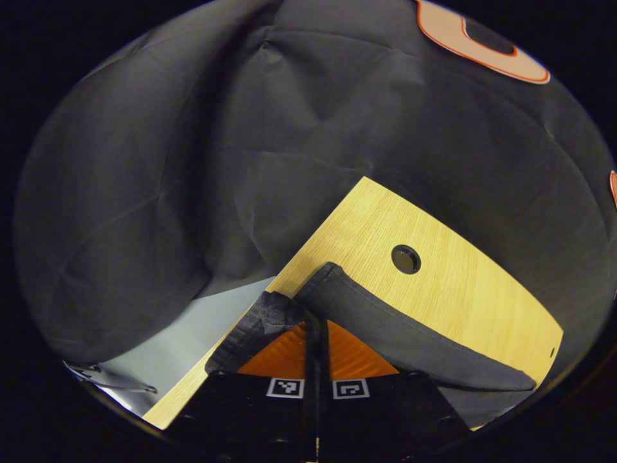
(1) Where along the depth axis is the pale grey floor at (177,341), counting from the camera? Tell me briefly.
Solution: The range from the camera to the pale grey floor at (177,341) is 646 millimeters.
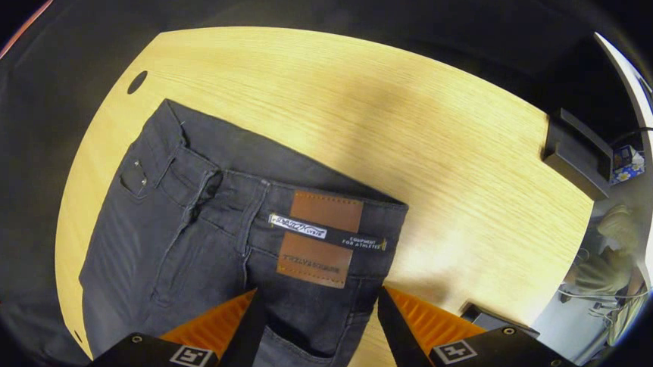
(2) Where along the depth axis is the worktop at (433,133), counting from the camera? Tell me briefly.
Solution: The range from the camera to the worktop at (433,133) is 166 millimeters.
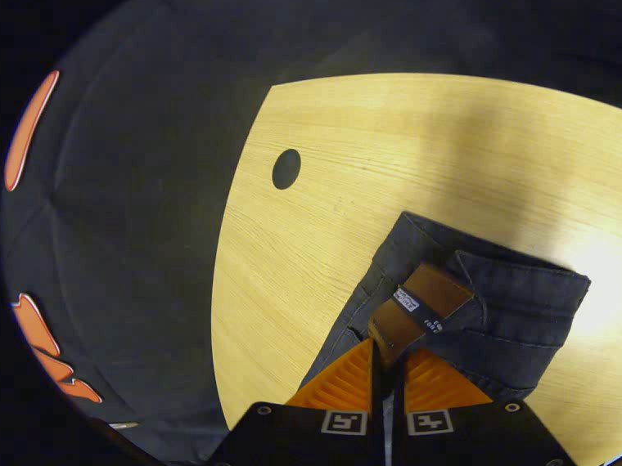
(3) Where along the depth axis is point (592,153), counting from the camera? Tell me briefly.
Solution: The range from the camera to point (592,153) is 97 millimeters.
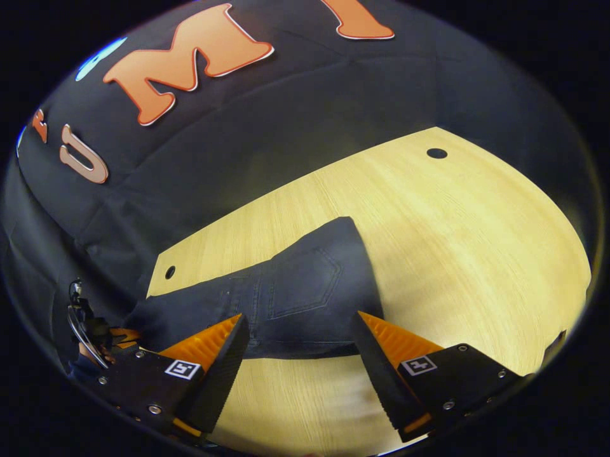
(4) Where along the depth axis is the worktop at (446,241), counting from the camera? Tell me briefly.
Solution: The range from the camera to the worktop at (446,241) is 258 millimeters.
